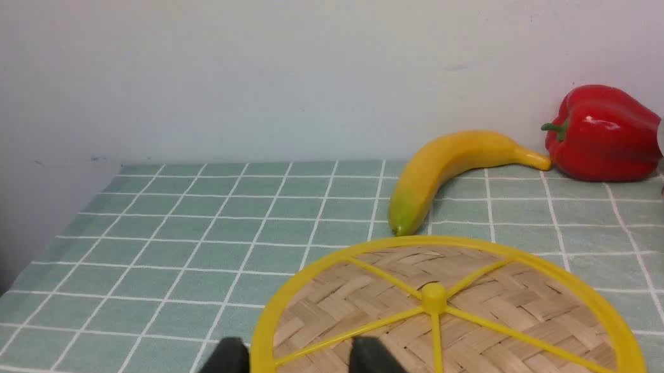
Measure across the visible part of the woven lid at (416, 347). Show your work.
Real size ~ 19.0 cm
Edge pixels: (273, 340), (616, 358)
Size in pixels = sqrt((616 - 273)**2 + (358 - 340)**2) = 343 px
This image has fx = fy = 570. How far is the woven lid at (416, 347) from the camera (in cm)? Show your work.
Distance from the camera = focal length * real size / size in pixels = 570 * 19.0 / 343 = 31.6 cm
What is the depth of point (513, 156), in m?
0.533
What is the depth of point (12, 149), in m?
0.668
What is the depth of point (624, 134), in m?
0.464
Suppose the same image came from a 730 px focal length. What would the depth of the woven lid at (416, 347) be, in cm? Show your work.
Distance from the camera = focal length * real size / size in pixels = 730 * 19.0 / 343 = 40.4 cm
